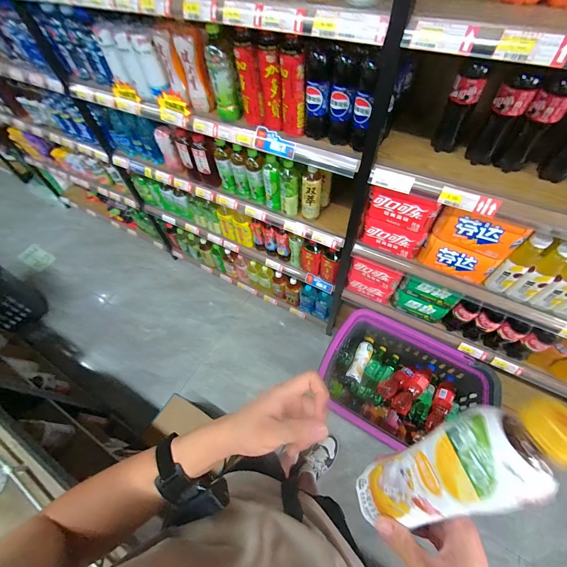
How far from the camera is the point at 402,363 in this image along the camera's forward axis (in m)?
1.282

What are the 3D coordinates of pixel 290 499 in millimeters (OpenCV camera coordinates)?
(12, 344, 444)

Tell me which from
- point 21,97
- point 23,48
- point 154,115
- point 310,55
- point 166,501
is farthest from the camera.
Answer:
point 21,97

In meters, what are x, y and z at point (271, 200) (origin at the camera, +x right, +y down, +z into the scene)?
(-0.043, -0.300, 1.004)

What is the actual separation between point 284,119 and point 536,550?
1.817 metres

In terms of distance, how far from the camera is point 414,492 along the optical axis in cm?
25.3

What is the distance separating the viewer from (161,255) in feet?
6.371

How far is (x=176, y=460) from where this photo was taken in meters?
0.334

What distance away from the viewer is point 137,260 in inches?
76.55

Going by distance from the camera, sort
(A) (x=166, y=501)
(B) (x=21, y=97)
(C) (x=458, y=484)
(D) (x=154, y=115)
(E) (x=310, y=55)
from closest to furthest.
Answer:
1. (C) (x=458, y=484)
2. (A) (x=166, y=501)
3. (E) (x=310, y=55)
4. (D) (x=154, y=115)
5. (B) (x=21, y=97)

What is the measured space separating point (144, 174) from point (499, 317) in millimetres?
1521

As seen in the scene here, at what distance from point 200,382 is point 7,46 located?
1.730 m

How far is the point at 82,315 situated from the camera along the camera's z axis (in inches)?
70.56

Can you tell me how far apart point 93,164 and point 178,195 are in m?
0.618

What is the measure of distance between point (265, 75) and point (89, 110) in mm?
950

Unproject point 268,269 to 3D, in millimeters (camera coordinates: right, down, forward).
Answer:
(-83, -74, 1506)

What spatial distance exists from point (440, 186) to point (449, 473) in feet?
2.000

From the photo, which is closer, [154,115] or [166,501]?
[166,501]

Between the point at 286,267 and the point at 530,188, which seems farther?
the point at 286,267

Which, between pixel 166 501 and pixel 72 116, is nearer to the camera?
pixel 166 501

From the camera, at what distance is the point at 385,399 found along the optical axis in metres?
1.145

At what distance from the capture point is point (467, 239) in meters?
0.725

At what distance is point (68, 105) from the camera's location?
1201 millimetres
